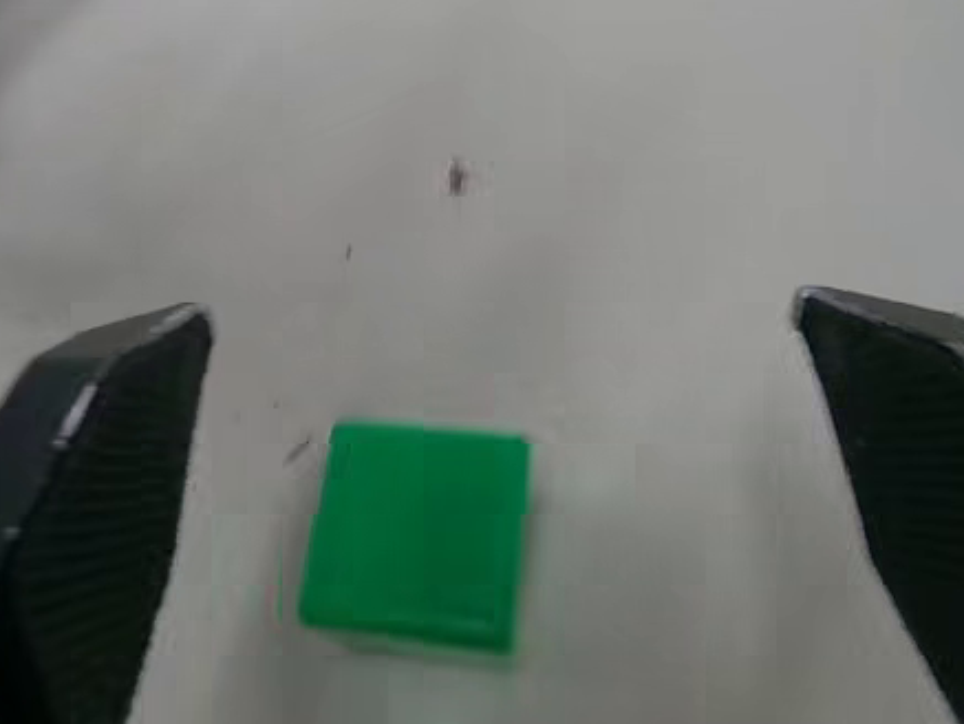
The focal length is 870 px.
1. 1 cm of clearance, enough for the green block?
no
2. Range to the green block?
roughly 11.6 cm
